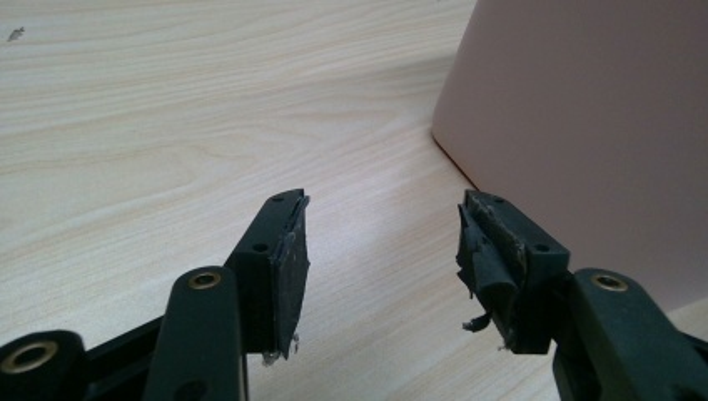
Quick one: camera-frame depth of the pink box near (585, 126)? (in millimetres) Estimated at 133 millimetres.
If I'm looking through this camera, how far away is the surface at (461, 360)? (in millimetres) About 145 millimetres.
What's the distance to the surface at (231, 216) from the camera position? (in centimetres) Looks like 16.7 centimetres.
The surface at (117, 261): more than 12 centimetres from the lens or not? yep
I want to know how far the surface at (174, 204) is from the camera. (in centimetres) It's roughly 16.6 centimetres from the lens.
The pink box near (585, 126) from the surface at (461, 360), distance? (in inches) It comes to 4.0 inches.
